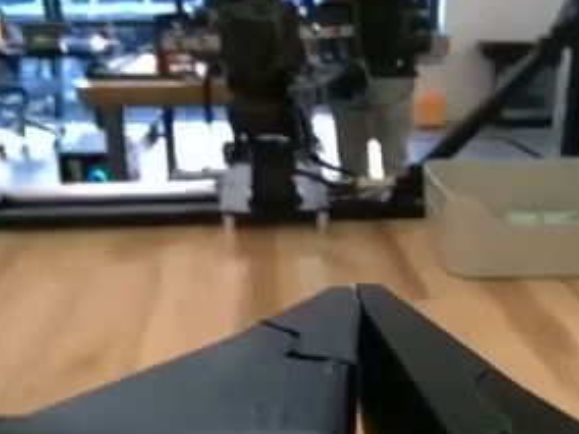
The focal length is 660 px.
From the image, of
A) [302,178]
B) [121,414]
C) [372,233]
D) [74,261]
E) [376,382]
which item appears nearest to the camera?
[121,414]

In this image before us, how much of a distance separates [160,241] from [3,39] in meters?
3.607

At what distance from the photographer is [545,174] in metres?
0.712

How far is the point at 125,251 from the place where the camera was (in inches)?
27.27

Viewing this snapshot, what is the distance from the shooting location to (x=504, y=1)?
4.371 m

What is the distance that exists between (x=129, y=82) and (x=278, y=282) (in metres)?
1.580

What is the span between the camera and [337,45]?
620mm

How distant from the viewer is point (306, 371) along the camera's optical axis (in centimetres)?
7.4

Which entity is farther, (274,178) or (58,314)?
(274,178)

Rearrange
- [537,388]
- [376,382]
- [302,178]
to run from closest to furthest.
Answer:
1. [376,382]
2. [537,388]
3. [302,178]

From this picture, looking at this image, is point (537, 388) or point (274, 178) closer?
point (537, 388)

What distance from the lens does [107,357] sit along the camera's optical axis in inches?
19.29

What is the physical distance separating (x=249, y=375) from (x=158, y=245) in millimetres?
655

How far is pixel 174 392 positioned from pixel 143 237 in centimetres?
68.7

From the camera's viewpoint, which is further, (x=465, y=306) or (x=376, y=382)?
(x=465, y=306)

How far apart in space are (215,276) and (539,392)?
0.311 metres

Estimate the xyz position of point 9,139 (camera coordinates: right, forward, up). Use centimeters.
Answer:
(-179.0, 419.1, 49.6)

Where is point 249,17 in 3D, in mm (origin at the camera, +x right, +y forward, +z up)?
(-34, 549, 168)

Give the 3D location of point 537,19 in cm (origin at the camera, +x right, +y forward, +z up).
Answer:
(167.4, 442.3, 134.0)

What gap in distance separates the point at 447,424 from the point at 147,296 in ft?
1.797

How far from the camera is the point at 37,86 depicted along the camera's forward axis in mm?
4013

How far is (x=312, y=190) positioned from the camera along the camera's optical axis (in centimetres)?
80.3

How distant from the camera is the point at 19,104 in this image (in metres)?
4.048
